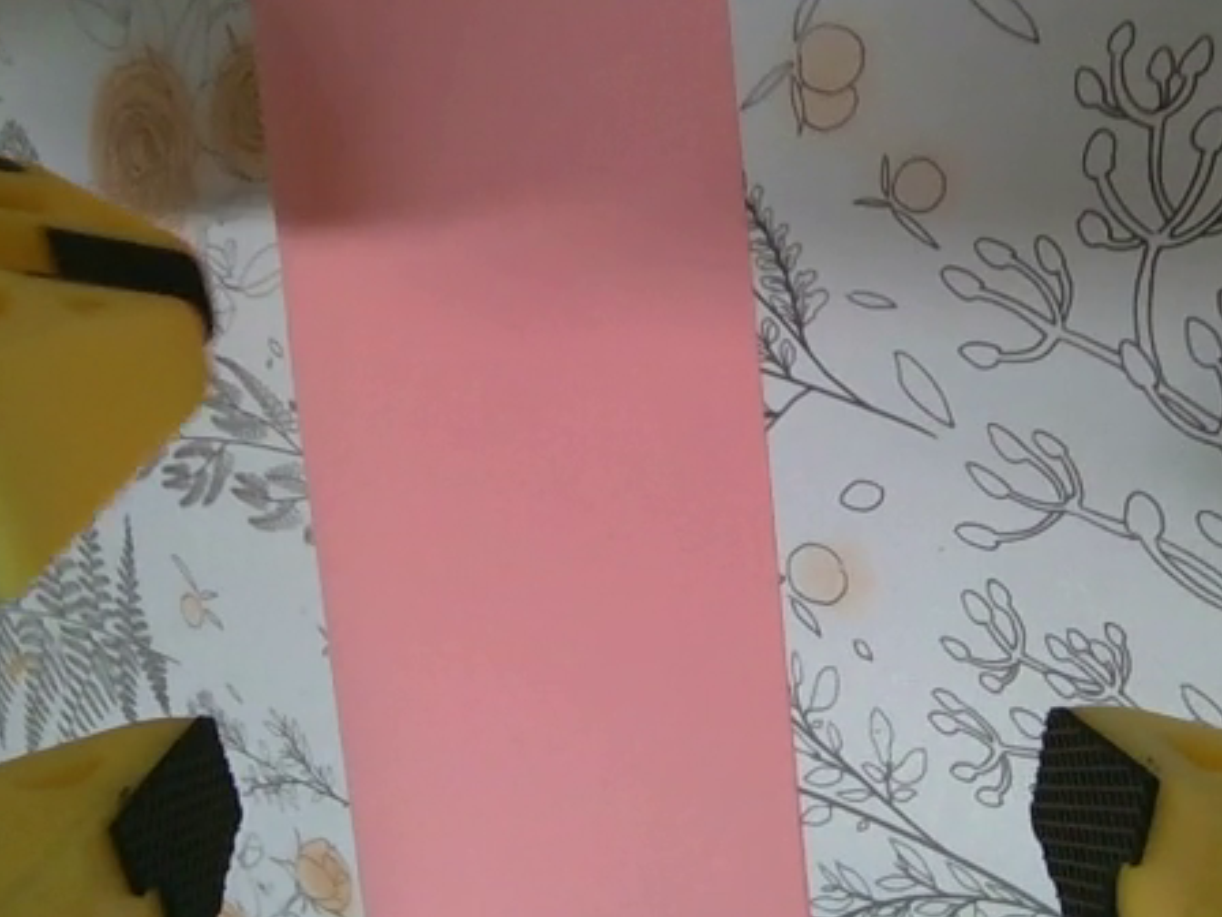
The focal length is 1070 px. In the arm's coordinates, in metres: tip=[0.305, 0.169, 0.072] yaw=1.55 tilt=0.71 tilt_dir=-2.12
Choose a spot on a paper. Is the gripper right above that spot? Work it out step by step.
Paper: at (535, 468)
Spot straight below the gripper: (901, 582)
Gap right in the image ≈ -0.063 m
Gap up in the image ≈ 0.009 m
Image right, in the arm's axes = (cos(yaw), sin(yaw)) = (cos(1.55), sin(1.55)) = (0.021, 1.000)
Image up, in the arm's axes = (-sin(yaw), cos(yaw)) = (-1.000, 0.021)
Move = gap right · image right + gap up · image up = -0.063 · (0.021, 1.000) + 0.009 · (-1.000, 0.021) = (-0.010, -0.063) m
Target = tip + move = (0.305, 0.169) + (-0.010, -0.063) = (0.295, 0.106) m
Length of the move = √((-0.010)² + (-0.063)²) = 0.064 m
Lined up (within 0.02 m)? 0.064 ≥ 0.02, so no
